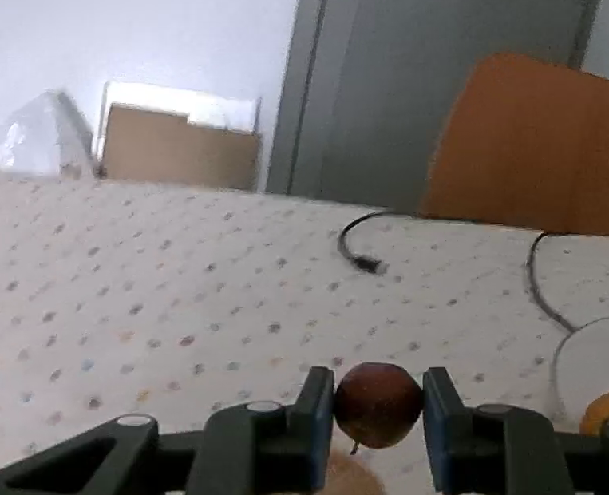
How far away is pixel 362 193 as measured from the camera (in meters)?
1.756

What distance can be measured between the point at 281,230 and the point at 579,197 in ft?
1.554

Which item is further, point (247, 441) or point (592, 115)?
point (592, 115)

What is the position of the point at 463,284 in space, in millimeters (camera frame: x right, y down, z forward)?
(121, 29, 443)

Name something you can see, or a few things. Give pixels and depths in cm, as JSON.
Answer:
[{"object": "small dark red fruit", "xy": [378, 403], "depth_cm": 13.5}]

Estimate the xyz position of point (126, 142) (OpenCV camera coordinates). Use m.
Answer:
(-0.502, -0.288, 1.598)

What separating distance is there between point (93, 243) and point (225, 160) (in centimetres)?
124.1

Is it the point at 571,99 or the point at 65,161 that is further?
the point at 65,161

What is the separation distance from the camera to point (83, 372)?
297mm

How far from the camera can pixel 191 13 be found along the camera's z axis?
152.2 centimetres

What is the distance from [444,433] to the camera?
0.347 feet

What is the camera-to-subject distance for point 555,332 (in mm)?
398

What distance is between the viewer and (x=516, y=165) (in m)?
0.696

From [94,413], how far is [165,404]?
37mm

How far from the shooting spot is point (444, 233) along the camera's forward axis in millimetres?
520

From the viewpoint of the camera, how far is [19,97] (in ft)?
5.215

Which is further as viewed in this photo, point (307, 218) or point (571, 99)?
point (571, 99)

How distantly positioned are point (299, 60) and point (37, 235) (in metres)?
1.285
